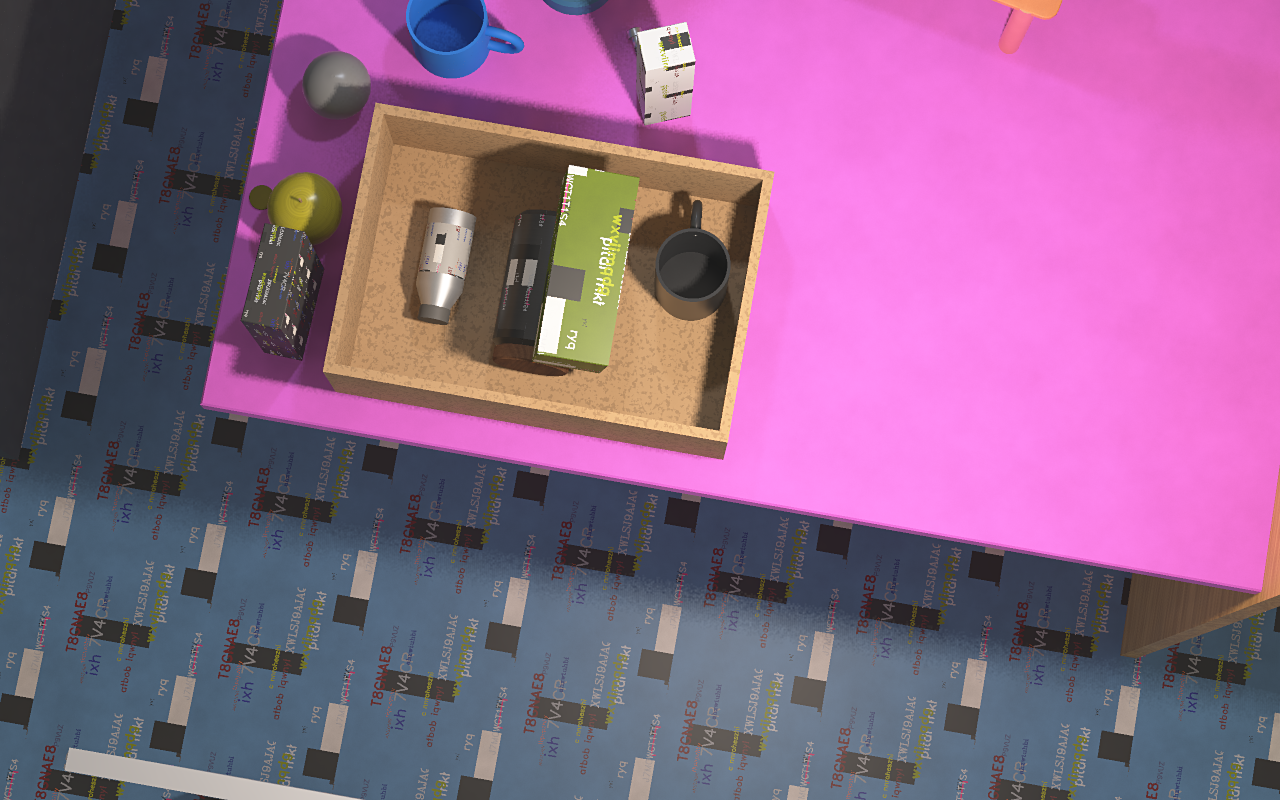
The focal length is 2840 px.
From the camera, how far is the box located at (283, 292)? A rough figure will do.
2.6 metres
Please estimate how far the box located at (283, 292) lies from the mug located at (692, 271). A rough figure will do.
0.4 metres
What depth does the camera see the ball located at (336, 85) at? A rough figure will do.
2.7 metres
